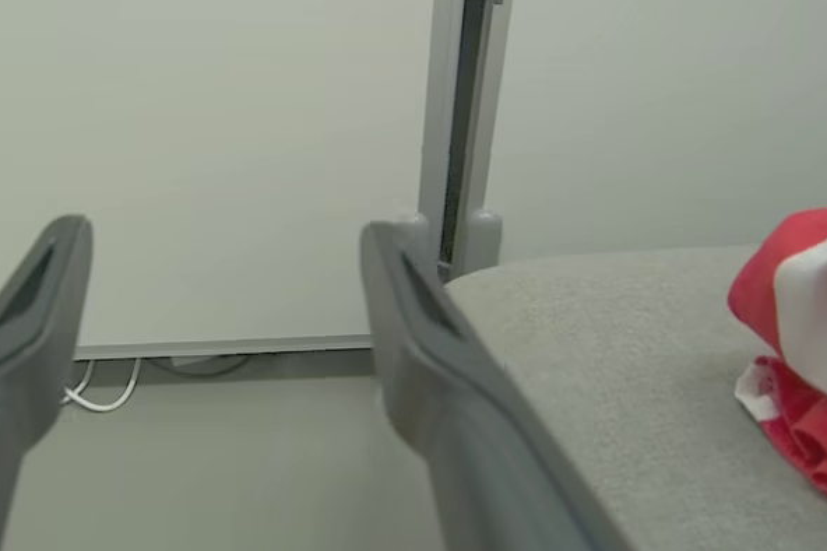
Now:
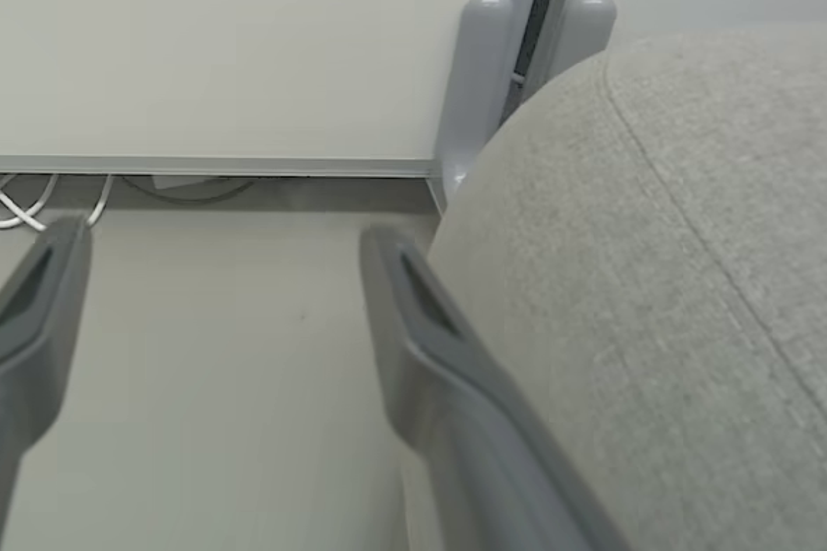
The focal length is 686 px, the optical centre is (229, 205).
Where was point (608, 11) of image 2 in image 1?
[497, 222]
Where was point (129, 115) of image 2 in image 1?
[154, 312]
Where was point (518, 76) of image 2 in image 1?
[441, 268]
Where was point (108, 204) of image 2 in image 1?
[137, 382]
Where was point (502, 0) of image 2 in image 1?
[420, 218]
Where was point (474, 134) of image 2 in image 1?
hidden
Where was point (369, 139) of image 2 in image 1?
[337, 319]
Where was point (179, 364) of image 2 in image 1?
[203, 507]
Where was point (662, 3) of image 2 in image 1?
[533, 213]
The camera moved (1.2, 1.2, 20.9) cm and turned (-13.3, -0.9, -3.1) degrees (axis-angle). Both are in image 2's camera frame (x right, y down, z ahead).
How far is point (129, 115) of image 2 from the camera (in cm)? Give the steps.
Match in image 1: (154, 312)
Lens distortion: small
Without the rotation = (154, 312) rotated by (13.3, 0.9, 3.1) degrees = (164, 148)
Disparity in x = 164 - 129 = 35 px
Pixels from centre = 164 - 229 = -65 px
Depth = (focal length · move right - pixels from centre · move ahead) / disparity = (686 · 1.2 - (-65) · 20.9) / 35 = (823.2 - (-1358.5)) / 35 = 2181.7 / 35 = 62.3 cm
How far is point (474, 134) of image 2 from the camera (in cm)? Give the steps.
Match in image 1: hidden, so can't triangulate
Depth by eye ≈ 61.1 cm
